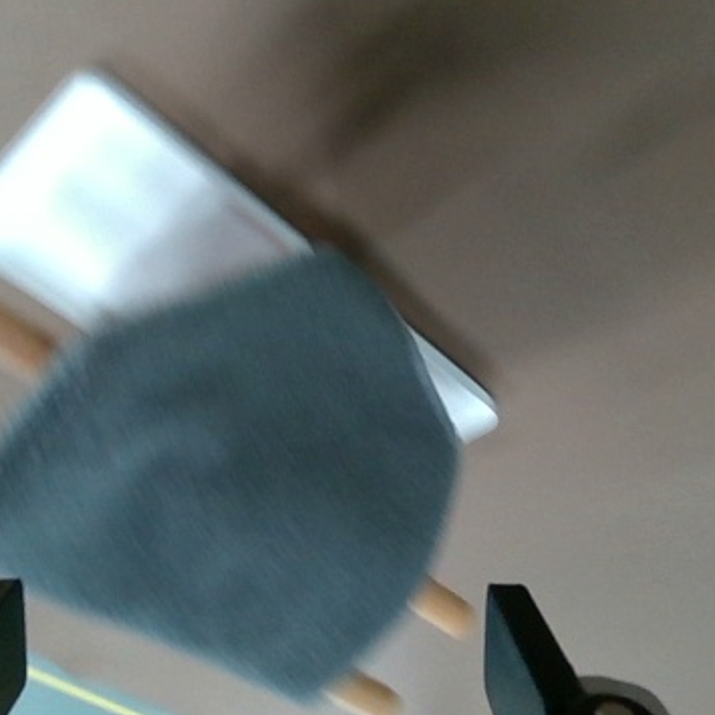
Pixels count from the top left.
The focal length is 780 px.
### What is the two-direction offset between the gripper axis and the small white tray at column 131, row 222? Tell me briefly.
Move 2 inches left and 3 inches up.

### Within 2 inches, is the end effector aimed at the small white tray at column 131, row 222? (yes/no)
no

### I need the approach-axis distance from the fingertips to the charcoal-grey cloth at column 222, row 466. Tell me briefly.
3 inches forward.

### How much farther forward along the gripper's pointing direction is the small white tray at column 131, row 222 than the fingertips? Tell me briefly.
I'd say 6 inches.

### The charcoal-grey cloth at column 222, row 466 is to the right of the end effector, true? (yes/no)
no

